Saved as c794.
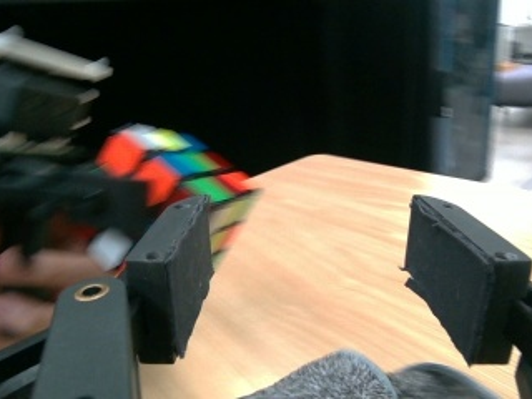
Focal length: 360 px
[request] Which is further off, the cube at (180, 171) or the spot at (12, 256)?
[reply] the spot at (12, 256)
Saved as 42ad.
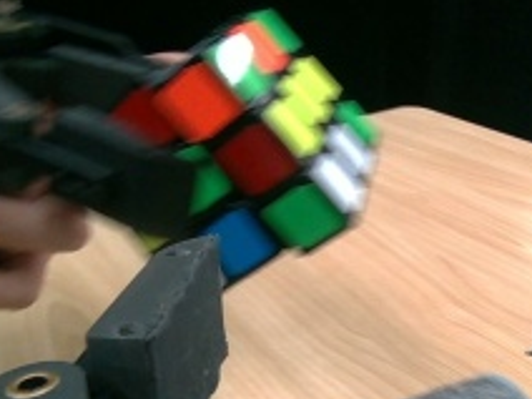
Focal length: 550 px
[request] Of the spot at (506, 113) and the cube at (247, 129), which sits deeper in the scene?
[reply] the spot at (506, 113)
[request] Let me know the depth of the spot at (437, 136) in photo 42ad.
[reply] ~58.1 cm
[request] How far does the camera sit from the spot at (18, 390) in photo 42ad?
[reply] ~6.4 cm
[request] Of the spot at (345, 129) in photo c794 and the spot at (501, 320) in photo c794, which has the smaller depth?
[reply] the spot at (501, 320) in photo c794
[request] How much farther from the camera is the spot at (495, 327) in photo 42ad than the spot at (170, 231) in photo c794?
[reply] 21.1 cm
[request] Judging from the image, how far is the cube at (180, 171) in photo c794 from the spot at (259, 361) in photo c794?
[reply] ~17.5 cm
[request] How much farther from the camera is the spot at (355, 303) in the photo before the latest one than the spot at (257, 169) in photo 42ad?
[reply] 16.8 cm
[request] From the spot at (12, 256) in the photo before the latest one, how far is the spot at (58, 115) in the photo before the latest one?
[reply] ~8.1 cm
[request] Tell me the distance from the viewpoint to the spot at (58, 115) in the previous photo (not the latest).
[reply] ~21.1 cm
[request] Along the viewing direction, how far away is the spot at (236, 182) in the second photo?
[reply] ~13.7 cm
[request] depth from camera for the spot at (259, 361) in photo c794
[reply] ~26.3 cm
